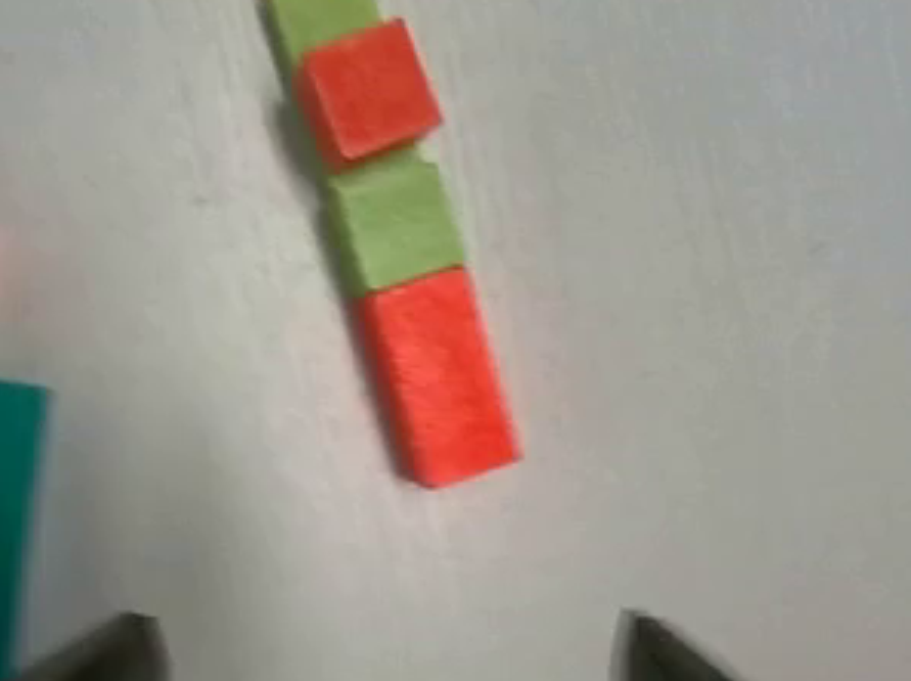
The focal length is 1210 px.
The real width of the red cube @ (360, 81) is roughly 27 millimetres.
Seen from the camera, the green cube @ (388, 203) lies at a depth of 283 millimetres.
